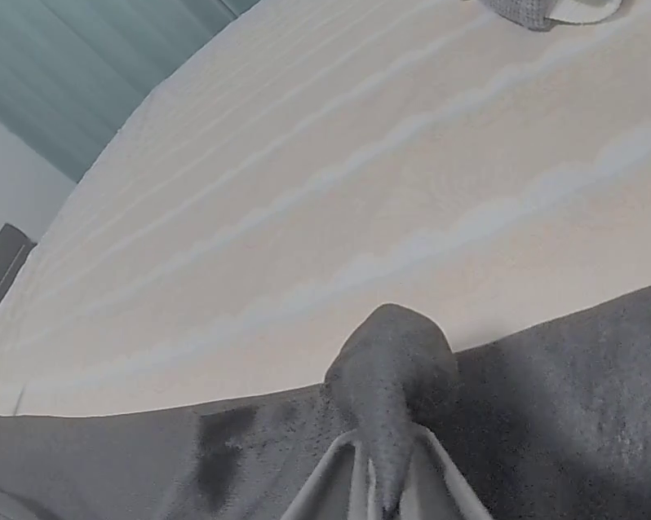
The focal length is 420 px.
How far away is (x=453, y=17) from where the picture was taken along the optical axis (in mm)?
247

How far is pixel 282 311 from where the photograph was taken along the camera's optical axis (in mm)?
190

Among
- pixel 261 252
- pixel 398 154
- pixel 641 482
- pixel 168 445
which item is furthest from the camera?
pixel 261 252

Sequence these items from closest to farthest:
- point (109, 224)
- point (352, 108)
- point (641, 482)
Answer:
point (641, 482) < point (352, 108) < point (109, 224)

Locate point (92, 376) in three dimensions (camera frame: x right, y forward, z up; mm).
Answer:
(-176, 300, -90)

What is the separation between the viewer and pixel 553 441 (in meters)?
0.082

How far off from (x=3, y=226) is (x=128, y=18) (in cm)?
141.9

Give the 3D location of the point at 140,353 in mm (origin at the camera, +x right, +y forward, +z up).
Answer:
(-119, 265, -61)

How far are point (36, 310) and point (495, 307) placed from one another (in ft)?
2.220

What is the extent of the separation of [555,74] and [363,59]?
0.574 feet

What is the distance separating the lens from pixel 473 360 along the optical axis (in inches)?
4.33

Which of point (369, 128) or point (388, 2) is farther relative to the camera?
point (388, 2)

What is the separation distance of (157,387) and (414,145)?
0.187m

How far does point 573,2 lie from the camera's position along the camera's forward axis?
15.8cm

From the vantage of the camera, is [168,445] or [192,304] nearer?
[168,445]

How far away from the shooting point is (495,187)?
0.146 metres

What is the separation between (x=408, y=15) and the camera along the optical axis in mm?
297

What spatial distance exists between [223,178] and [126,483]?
235mm

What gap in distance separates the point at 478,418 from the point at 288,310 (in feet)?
0.349

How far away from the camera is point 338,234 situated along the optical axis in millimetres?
195

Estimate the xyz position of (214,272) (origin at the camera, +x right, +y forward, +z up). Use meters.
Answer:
(-0.067, 0.256, -0.008)

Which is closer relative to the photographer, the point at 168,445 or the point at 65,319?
the point at 168,445

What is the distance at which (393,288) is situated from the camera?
154 millimetres
